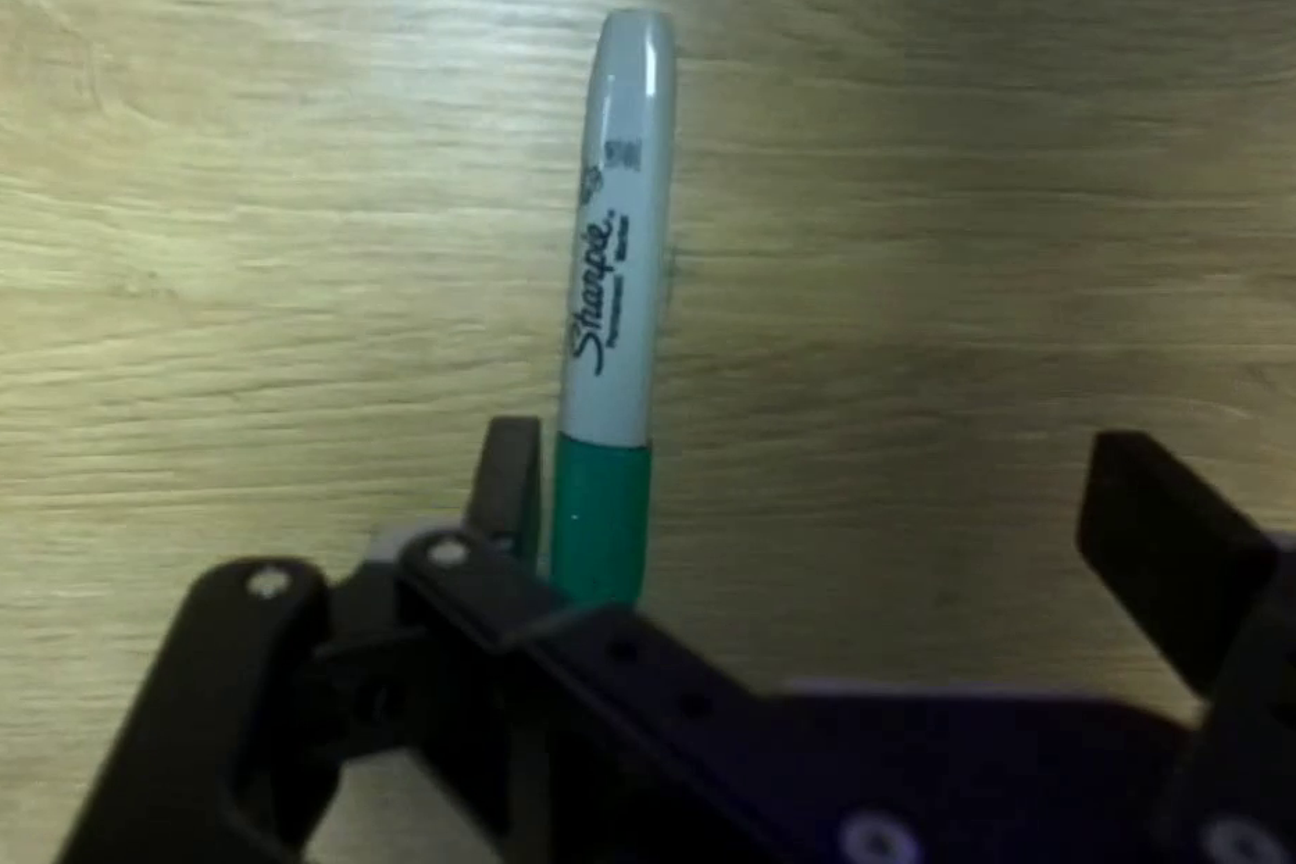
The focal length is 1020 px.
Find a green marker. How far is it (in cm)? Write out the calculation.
Pixel: (627, 136)
Endpoints: (568, 303), (660, 309)
Size in pixels = √((660 - 568)² + (309 - 303)²) = 92 px
Real size ≈ 2.0 cm
Distance from the camera = focal length · real size / size in pixels = 1020 · 2.0 / 92 = 22.2 cm
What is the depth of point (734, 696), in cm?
8.7
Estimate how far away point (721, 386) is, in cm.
23.4
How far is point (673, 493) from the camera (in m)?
0.239
